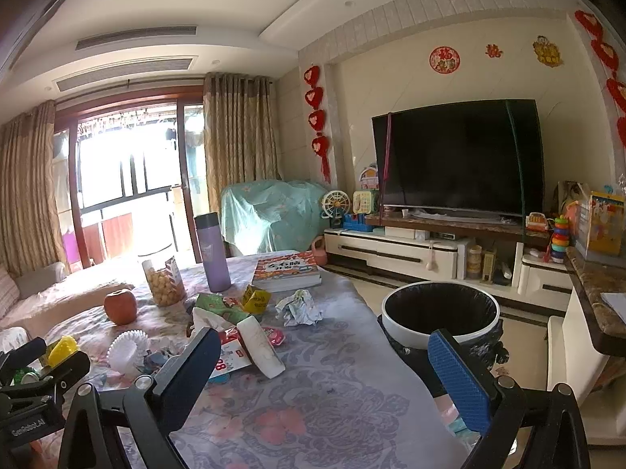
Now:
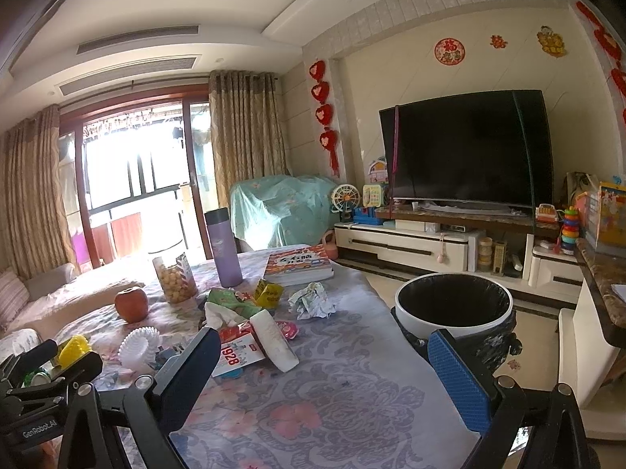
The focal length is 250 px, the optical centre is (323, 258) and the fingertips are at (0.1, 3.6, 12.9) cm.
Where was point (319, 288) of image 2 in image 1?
[306, 295]
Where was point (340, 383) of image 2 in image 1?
[326, 390]
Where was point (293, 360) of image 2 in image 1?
[279, 366]
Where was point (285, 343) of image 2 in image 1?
[272, 350]
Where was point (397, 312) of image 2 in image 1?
[384, 320]
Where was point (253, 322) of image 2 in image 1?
[240, 328]
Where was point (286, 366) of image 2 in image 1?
[272, 373]
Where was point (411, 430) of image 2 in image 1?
[396, 437]
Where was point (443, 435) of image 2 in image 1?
[428, 443]
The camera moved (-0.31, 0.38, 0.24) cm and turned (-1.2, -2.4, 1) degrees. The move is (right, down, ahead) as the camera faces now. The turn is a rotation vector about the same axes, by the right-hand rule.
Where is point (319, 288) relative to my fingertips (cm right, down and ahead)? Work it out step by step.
Same point in image 1: (306, 295)
Lens distortion: small
Corrected for the turn = (306, 295) rotated by (1.2, 2.4, -1) degrees = (317, 290)
Parallax in x = 317 - 319 = -2 px, too small to triangulate
Depth by eye ~ 39.0 cm
Right of the camera = (x - centre x) * depth / focal length = (319 - 323) * 39.0 / 250 = -0.6 cm
Down from the camera = (y - centre y) * depth / focal length = (288 - 258) * 39.0 / 250 = 4.7 cm
From the fingertips = (right, down, depth) - fingertips = (-0.6, 4.7, 39.0) - (0.1, 3.6, 12.9) = (-0.7, 1.1, 26.1) cm
Is that point where the fingertips would close? no
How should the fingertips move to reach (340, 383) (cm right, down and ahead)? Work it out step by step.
Same point in image 1: (326, 390)
Lens distortion: too large to triangulate
Depth by eye ~ 25.7 cm
Right of the camera ~ 2.0 cm
Down from the camera ~ 14.2 cm
From the fingertips = (right, down, depth) - fingertips = (2.0, 14.2, 25.7) - (0.1, 3.6, 12.9) = (1.9, 10.6, 12.8) cm
Is that point where the fingertips would close? no
